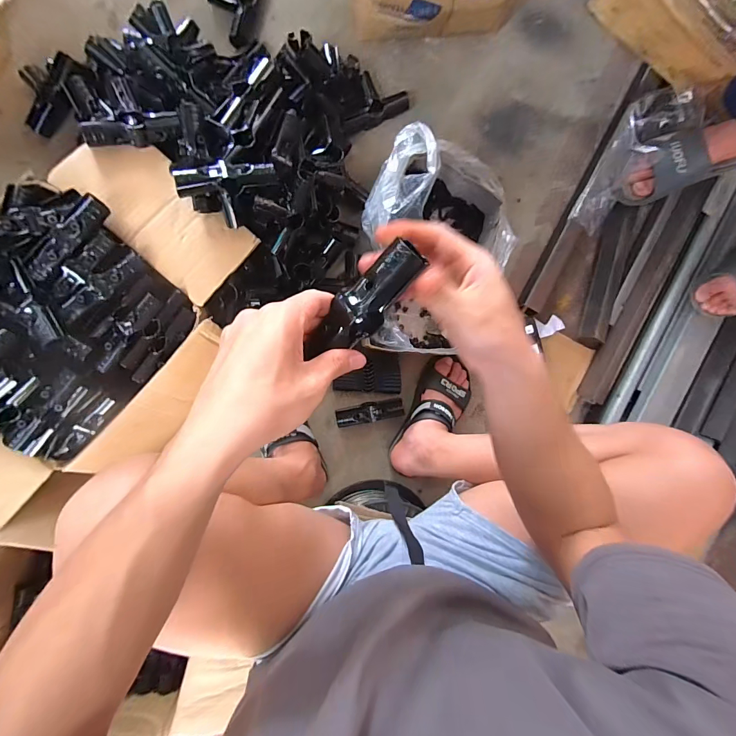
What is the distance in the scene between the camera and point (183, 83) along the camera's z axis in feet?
1.795

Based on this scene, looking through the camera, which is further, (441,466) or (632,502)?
(441,466)

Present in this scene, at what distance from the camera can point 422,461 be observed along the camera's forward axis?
641mm

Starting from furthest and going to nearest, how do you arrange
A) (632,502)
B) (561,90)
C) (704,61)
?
(561,90)
(704,61)
(632,502)

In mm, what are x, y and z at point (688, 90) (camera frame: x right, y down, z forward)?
(597, -518, 690)

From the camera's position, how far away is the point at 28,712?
0.659ft

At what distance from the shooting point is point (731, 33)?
1.880ft

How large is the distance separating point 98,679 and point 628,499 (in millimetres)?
526

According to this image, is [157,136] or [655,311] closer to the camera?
[157,136]

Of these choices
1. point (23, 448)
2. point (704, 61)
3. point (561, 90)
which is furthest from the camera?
point (561, 90)

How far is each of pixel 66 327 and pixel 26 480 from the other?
235mm

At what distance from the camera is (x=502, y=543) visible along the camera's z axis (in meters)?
0.485

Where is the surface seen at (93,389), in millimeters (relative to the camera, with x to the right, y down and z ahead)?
(-390, 31, 527)

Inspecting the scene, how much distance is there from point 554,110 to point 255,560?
97.0 centimetres

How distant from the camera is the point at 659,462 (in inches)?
16.67

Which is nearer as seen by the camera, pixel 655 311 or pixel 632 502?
pixel 632 502

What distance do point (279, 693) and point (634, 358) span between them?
0.831 metres

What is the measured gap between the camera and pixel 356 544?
19.97 inches

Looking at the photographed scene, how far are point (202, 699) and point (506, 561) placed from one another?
0.529 meters

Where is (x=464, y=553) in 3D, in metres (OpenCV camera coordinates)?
(0.128, 0.247, 0.493)

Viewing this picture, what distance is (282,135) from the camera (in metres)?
0.532

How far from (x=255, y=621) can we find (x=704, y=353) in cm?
95.7

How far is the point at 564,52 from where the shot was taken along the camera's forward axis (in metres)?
0.769
